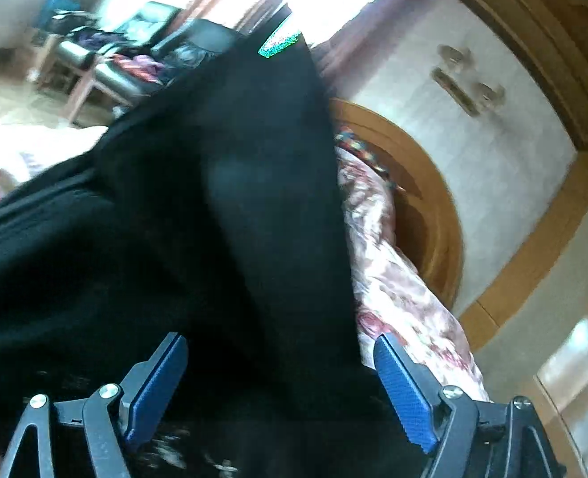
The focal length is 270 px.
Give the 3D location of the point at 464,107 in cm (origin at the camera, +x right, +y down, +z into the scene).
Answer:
(128.8, -100.6, 159.8)

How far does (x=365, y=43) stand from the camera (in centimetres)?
152.0

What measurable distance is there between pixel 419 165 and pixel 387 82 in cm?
64.8

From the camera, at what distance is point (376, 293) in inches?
26.05

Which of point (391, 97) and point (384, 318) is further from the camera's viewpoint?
point (391, 97)

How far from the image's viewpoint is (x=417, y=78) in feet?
5.32

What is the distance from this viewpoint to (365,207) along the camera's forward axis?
143.0cm

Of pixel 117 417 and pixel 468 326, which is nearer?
pixel 117 417

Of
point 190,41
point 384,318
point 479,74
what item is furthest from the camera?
point 190,41

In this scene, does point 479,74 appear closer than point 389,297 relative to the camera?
No

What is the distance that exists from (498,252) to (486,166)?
0.74 m

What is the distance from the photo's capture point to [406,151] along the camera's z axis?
5.757 ft

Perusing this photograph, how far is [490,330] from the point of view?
1640 mm

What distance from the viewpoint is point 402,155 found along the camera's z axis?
1.76m

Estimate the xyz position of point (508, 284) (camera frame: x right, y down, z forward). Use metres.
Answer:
(1.794, 0.336, 1.733)

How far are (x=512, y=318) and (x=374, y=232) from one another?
1.06 metres

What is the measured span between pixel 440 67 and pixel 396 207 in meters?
1.17

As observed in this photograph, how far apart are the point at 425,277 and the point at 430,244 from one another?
10.54 inches

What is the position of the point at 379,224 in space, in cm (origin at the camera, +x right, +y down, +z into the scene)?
(45.9, -8.1, 142.2)

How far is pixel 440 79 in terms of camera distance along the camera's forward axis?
156.4cm

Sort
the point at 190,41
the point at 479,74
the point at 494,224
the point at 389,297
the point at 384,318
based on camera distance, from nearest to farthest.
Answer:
the point at 384,318 → the point at 389,297 → the point at 479,74 → the point at 190,41 → the point at 494,224

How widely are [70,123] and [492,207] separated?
3212 mm

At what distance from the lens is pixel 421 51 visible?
153.7 cm
